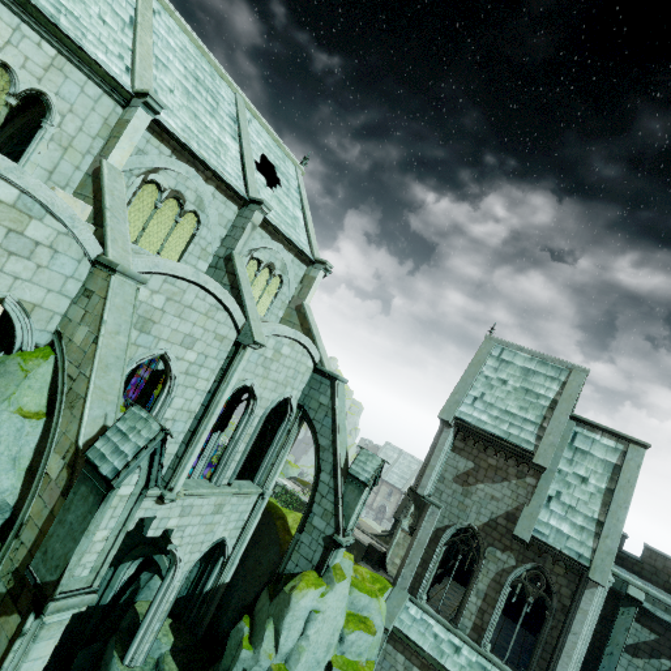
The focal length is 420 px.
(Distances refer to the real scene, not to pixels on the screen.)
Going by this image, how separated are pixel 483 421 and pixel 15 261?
19836 millimetres

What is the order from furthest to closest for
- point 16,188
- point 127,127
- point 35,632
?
point 127,127, point 16,188, point 35,632

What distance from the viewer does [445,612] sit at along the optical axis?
23103mm

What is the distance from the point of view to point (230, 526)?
63.1ft

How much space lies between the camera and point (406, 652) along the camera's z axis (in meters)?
19.6

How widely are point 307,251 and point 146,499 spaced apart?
537 inches

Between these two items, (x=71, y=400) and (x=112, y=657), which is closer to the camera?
(x=71, y=400)

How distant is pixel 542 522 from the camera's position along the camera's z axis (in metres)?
19.1

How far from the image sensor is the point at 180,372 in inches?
567

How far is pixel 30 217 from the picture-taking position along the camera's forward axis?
9.43 metres

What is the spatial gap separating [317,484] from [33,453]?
11631mm

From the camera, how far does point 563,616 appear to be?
58.8ft

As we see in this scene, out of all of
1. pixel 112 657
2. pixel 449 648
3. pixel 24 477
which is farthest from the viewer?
pixel 449 648

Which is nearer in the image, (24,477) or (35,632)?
(35,632)

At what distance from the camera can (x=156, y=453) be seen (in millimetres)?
8363

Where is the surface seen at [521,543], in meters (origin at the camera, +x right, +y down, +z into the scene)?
(8.47, 9.39, 19.22)

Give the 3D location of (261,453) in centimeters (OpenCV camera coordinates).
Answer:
(-354, 568, 2066)

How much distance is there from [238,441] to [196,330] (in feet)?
19.2

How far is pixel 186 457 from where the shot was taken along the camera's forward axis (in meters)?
15.3

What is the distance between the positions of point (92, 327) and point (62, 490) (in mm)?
3572

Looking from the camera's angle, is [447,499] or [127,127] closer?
[127,127]

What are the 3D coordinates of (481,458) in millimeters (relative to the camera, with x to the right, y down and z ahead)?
(7352, 6151, 21142)

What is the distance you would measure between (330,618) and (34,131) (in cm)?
2456
